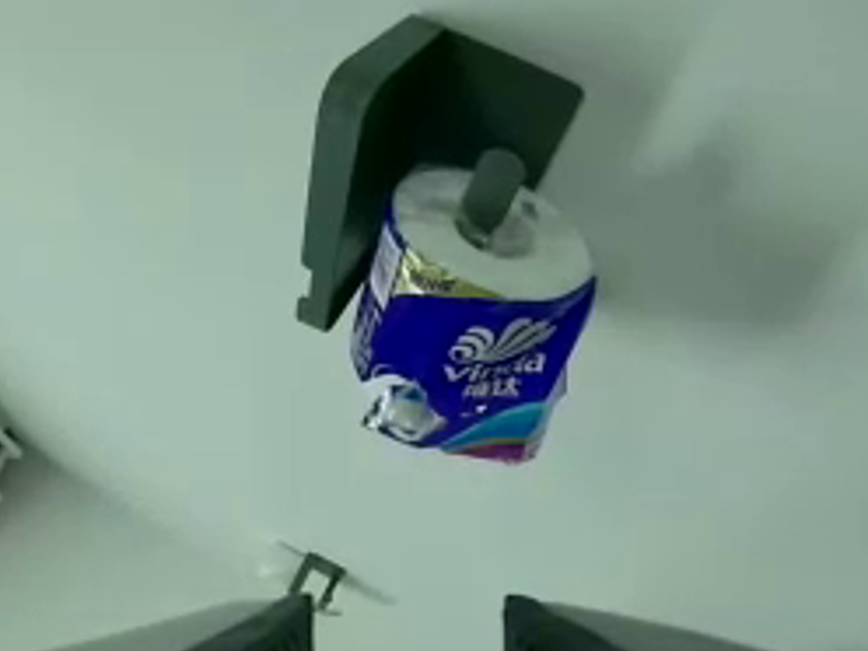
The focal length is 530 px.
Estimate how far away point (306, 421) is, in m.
0.65
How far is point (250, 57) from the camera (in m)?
0.30
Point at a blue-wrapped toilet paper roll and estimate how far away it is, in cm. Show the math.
Pixel: (463, 330)
Opposite edges: (364, 282), (573, 352)
Size in pixels = sqrt((573 - 364)^2 + (352 - 282)^2) = 220 px
Physical size ≈ 9.8 cm
Depth = focal length * physical size / size in pixels = 530 * 9.8 / 220 = 23.6 cm
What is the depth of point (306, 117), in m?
0.32
